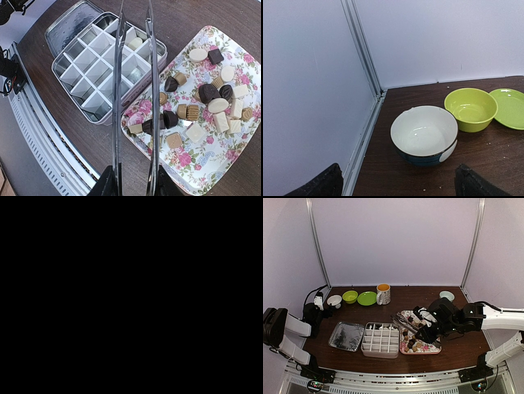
**Question:** i need the depth for the shiny metal lid at 69,26
[A] 36 centimetres [B] 66 centimetres [C] 10 centimetres [D] 19 centimetres
**Answer:** A

**Question:** Tell me if point 181,92 is farther away than point 22,113.
[A] Yes [B] No
**Answer:** B

**Question:** How far off is the chocolate at 208,92 from whoever took this picture?
[A] 45 centimetres [B] 9 centimetres [C] 97 centimetres [D] 21 centimetres
**Answer:** D

**Question:** Find the depth of the white divided box at 87,61.
[A] 14 centimetres [B] 7 centimetres [C] 29 centimetres [D] 4 centimetres
**Answer:** C

**Question:** Where along the depth axis is the pink floral rectangular tray at 191,167, counting from the camera?
[A] 21 centimetres [B] 10 centimetres [C] 94 centimetres [D] 45 centimetres
**Answer:** A

**Question:** depth from camera for point 237,96
[A] 11 centimetres [B] 21 centimetres
**Answer:** B

